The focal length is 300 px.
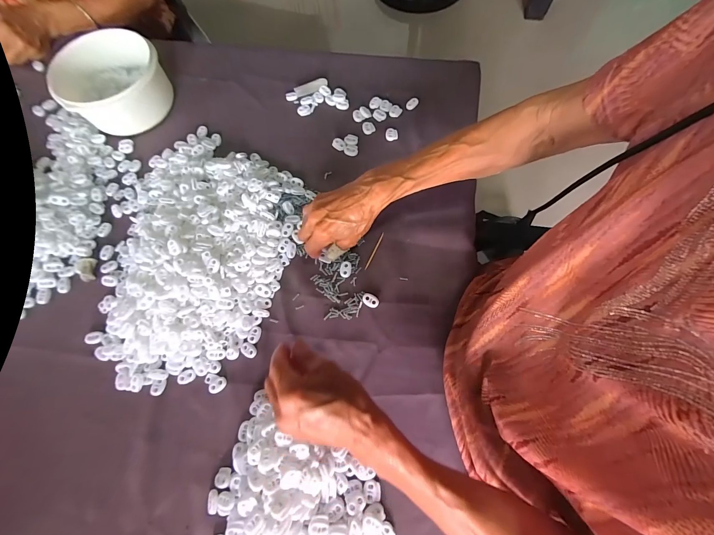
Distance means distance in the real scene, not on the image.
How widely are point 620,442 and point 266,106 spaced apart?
601 millimetres

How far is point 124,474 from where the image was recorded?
353 millimetres

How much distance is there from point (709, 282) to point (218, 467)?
1.472ft

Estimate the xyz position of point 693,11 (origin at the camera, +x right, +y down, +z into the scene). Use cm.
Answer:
(20.2, -15.4, 18.2)

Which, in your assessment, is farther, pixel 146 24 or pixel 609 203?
pixel 146 24

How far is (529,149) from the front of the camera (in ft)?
1.122

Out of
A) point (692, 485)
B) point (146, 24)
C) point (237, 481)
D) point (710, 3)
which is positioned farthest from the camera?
point (146, 24)

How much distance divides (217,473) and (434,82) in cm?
64.9

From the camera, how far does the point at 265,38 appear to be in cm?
174.5

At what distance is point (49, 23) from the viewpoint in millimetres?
549

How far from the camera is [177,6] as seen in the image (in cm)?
79.2

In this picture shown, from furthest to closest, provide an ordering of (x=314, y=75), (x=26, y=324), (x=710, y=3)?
1. (x=314, y=75)
2. (x=26, y=324)
3. (x=710, y=3)

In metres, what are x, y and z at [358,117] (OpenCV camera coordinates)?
(0.002, -0.252, 0.508)

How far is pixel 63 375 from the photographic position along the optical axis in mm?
389

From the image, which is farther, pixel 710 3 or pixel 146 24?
pixel 146 24

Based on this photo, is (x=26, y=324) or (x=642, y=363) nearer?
(x=642, y=363)

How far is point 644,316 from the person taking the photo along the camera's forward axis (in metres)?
0.185

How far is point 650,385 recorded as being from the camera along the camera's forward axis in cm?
16.7

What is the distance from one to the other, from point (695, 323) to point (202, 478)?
45.1cm

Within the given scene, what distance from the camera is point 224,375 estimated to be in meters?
0.382

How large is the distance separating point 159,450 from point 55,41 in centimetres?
75.2

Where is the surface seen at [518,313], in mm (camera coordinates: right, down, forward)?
(154, 44, 290)

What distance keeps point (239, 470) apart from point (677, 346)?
393 millimetres
